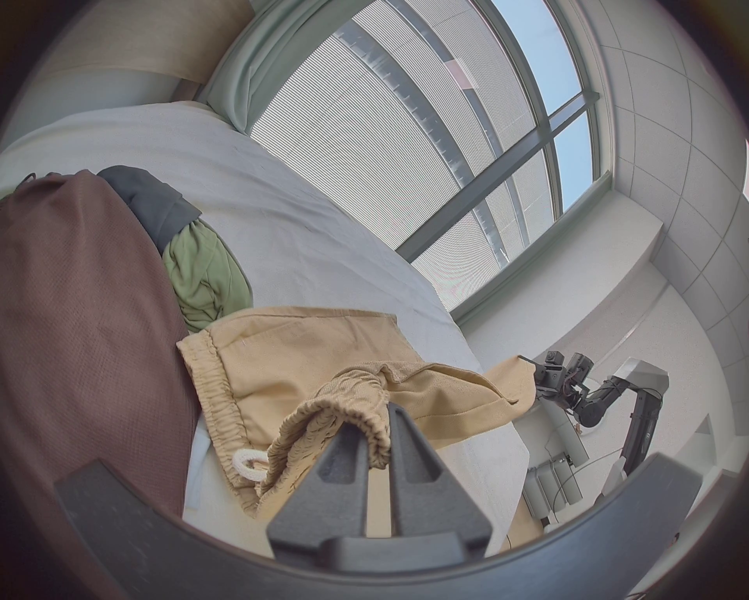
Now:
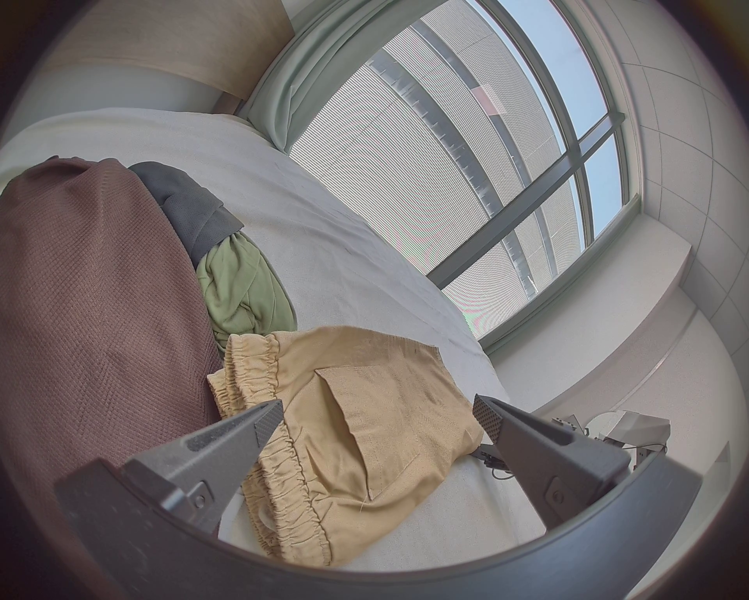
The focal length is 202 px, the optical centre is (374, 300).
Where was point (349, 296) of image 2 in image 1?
[307, 271]
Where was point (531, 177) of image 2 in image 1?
[503, 151]
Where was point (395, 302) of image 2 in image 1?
[357, 275]
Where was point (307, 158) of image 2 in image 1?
[269, 137]
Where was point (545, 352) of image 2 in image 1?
[515, 321]
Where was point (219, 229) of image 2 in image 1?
[179, 219]
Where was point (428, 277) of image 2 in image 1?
[398, 249]
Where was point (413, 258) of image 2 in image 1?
[383, 231]
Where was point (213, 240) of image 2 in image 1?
[174, 229]
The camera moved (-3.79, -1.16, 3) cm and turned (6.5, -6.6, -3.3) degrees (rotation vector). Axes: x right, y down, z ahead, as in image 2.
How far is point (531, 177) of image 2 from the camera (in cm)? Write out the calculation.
Match in image 1: (503, 151)
Lens distortion: too large to triangulate
Estimated depth ≈ 111.1 cm
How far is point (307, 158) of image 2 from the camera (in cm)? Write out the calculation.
Match in image 1: (269, 137)
Lens distortion: too large to triangulate
Estimated depth ≈ 87.7 cm
